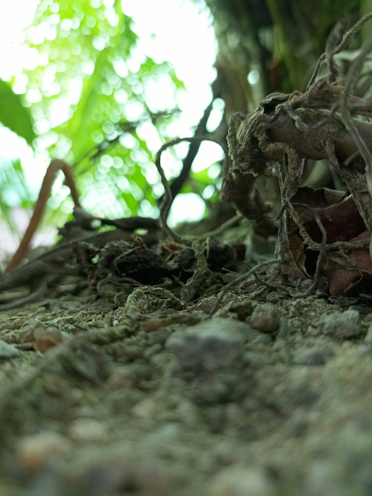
### Which of these is closer to the viewer: the small stone @ column 209, row 344 or the thin twig @ column 41, row 206?
(1) the thin twig
(2) the small stone
2

